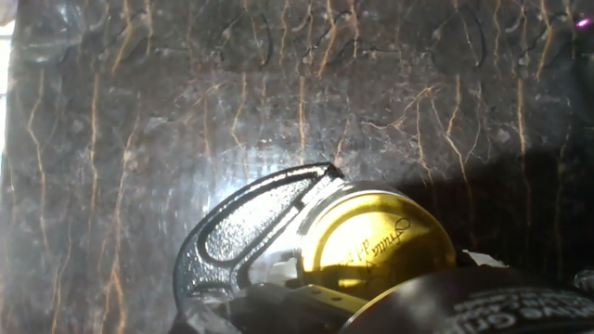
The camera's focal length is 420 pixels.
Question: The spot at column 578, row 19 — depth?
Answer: 28.8cm

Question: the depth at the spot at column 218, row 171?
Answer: 29.1cm

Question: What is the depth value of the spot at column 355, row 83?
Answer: 29.2cm

